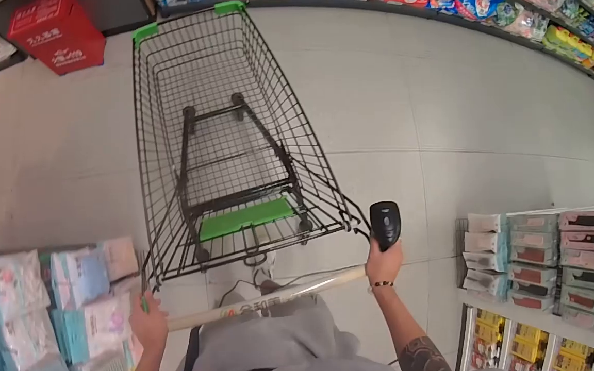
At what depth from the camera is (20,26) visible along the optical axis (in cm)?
95.0

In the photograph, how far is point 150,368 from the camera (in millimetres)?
466

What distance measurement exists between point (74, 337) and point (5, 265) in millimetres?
300

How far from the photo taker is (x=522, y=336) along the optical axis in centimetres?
116.8

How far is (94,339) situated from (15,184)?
1480 millimetres

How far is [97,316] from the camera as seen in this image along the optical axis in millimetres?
687

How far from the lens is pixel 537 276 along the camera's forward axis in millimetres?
1002

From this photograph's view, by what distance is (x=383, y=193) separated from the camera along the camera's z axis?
180.6cm

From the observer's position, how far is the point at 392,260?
61.5 centimetres

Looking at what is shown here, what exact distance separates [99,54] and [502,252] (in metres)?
2.367

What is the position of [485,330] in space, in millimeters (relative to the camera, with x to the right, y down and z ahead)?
(1106, 760, 1431)

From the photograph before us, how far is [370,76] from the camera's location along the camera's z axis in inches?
75.07

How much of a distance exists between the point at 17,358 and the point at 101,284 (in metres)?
0.393

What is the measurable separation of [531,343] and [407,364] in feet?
4.111

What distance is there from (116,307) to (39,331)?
0.326 meters

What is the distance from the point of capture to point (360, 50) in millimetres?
1914

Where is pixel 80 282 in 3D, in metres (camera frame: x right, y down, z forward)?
(-0.566, 0.248, 0.672)

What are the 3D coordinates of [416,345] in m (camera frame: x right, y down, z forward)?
(0.209, 0.254, 0.455)
